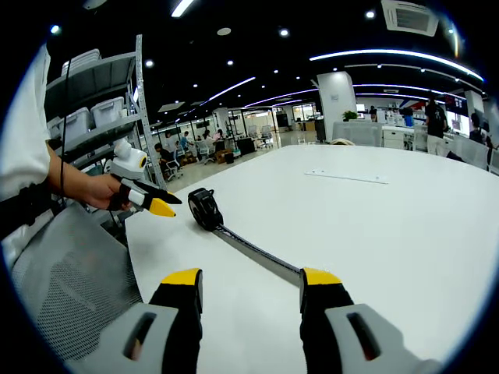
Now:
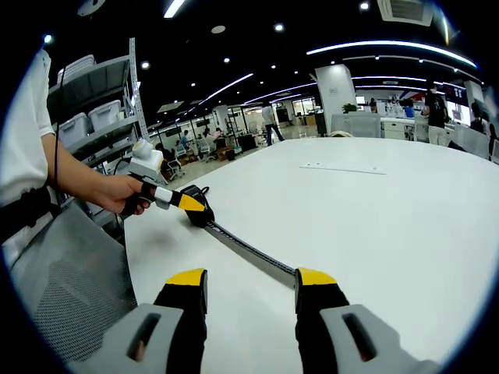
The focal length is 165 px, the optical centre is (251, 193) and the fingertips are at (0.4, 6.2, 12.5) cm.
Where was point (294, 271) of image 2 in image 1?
[299, 271]
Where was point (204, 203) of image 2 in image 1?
[214, 207]
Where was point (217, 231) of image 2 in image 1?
[227, 234]
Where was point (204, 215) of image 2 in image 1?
[213, 219]
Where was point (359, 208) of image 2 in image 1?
[363, 215]
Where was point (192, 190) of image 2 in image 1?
[202, 193]
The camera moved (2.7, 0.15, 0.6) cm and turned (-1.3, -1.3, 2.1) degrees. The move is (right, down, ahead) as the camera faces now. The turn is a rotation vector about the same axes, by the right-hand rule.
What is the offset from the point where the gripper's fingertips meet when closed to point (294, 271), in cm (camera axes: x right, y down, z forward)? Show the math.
In image 1: (299, 271)
Lens distortion: too large to triangulate
Estimated depth: about 18.0 cm
Right of the camera: about 5.2 cm
Down from the camera: about 9.5 cm
Offset = (right, down, depth) - fingertips = (5.2, 9.5, 18.0) - (0.4, 6.2, 12.5) = (4.8, 3.3, 5.5) cm
Would closing now pinch that exact spot? no
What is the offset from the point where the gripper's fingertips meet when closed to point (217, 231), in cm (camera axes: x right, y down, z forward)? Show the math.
In image 1: (227, 234)
Lens distortion: small
Without the rotation = (227, 234) rotated by (1.3, 1.3, -2.1) degrees = (232, 231)
Parallax in x = 232 - 217 = 15 px
Pixels from centre = 232 - 251 = -19 px
Depth = (focal length * move right - pixels from centre * move ahead) / parallax = (165 * 2.7 - (-19) * 0.6) / 15 = (445.5 - (-11.4)) / 15 = 456.9 / 15 = 30.5 cm
Right of the camera: about -6.5 cm
Down from the camera: about 7.3 cm
Offset = (right, down, depth) - fingertips = (-6.5, 7.3, 30.5) - (0.4, 6.2, 12.5) = (-6.9, 1.1, 18.0) cm
Would closing now pinch that exact spot? no
